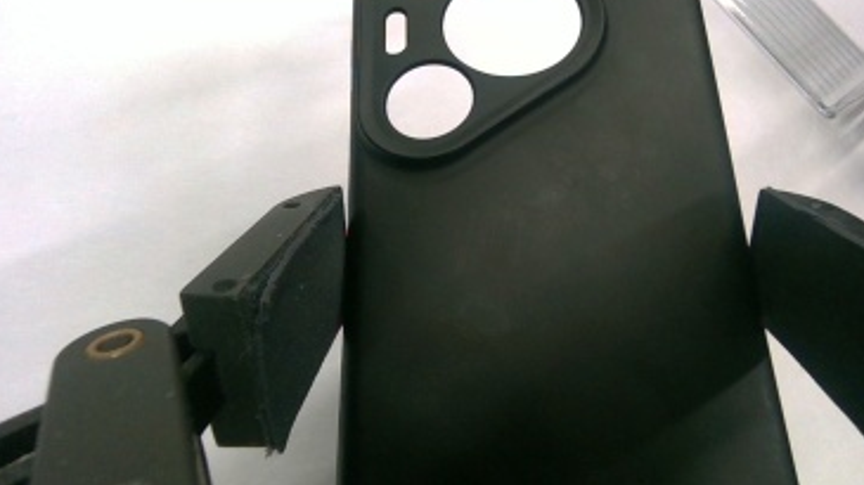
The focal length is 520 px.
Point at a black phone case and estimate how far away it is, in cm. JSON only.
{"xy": [559, 360], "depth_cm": 8.4}
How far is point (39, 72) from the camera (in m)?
0.164
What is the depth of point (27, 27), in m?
0.169
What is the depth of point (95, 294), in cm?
14.2
